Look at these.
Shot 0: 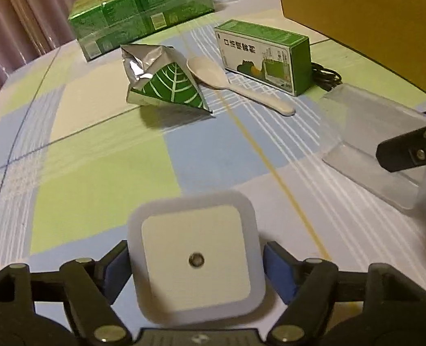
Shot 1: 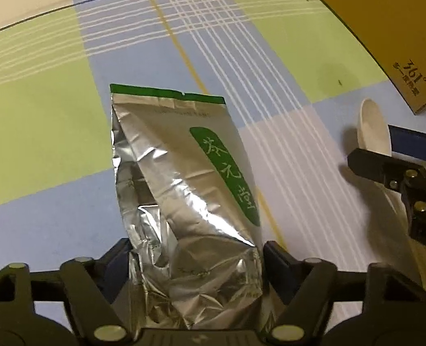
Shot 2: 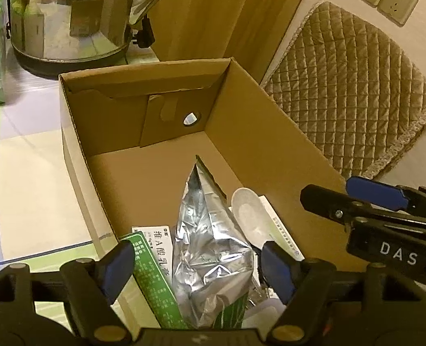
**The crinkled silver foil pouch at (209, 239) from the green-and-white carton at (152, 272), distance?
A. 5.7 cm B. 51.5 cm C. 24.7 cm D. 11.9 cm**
A

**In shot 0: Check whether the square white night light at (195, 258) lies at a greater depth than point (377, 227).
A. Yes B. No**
B

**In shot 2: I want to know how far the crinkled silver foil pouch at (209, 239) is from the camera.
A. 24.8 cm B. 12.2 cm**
A

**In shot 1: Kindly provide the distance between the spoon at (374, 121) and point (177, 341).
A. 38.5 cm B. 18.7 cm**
B

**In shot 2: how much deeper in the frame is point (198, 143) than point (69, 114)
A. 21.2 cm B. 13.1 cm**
A

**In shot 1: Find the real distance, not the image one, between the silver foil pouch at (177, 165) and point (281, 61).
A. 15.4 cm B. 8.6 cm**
A

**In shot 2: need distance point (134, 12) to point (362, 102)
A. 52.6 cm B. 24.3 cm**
A

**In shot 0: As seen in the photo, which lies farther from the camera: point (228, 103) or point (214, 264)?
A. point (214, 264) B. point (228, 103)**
B

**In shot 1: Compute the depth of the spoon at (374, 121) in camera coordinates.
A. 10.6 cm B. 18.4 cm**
B

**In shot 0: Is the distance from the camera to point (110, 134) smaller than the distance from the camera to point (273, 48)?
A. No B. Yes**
A

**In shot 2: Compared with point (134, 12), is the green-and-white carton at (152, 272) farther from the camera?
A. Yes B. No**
B

